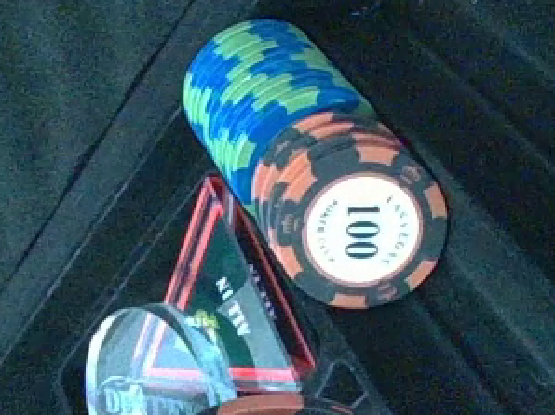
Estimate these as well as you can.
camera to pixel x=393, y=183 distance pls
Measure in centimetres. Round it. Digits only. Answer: 17
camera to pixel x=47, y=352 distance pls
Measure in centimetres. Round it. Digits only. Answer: 25
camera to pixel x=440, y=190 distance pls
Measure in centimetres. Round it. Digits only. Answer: 17
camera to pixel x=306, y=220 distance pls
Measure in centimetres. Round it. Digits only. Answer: 17
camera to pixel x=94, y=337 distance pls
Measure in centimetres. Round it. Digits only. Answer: 23
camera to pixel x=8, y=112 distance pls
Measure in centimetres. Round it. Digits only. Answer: 22
